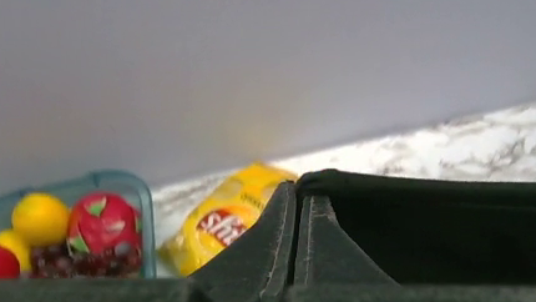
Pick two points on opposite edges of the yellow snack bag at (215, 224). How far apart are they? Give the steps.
Actual size: about 20.4 cm
Endpoints: (172, 265), (275, 167)
Apparent size = sqrt((275 - 172)^2 + (265 - 167)^2) = 142 px
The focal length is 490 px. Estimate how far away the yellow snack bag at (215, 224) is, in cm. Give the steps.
Distance = focal length * actual size / apparent size = 490 * 20.4 / 142 = 70.4 cm
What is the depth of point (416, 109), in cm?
80.6
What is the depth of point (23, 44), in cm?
57.1
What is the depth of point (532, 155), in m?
0.772
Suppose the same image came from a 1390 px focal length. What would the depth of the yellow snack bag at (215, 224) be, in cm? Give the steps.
Distance = focal length * actual size / apparent size = 1390 * 20.4 / 142 = 199.7 cm
